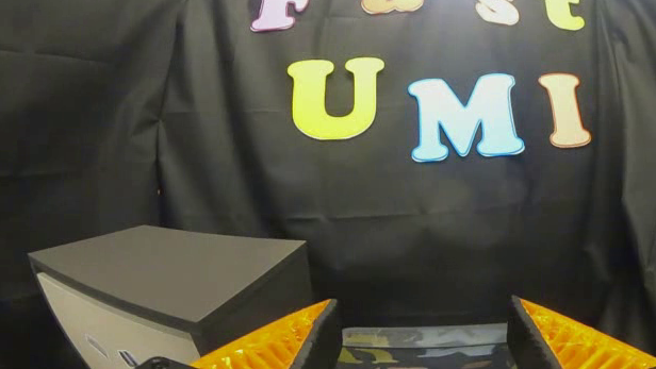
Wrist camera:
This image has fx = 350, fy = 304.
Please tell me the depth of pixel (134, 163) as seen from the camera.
The depth at pixel (134, 163) is 1.042 m.
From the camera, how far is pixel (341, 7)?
The distance from the camera to pixel (341, 7) is 1.150 m.
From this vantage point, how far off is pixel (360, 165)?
Measured from the camera, pixel (360, 165) is 1.084 m away.
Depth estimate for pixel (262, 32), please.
The depth of pixel (262, 32) is 1.180 m.
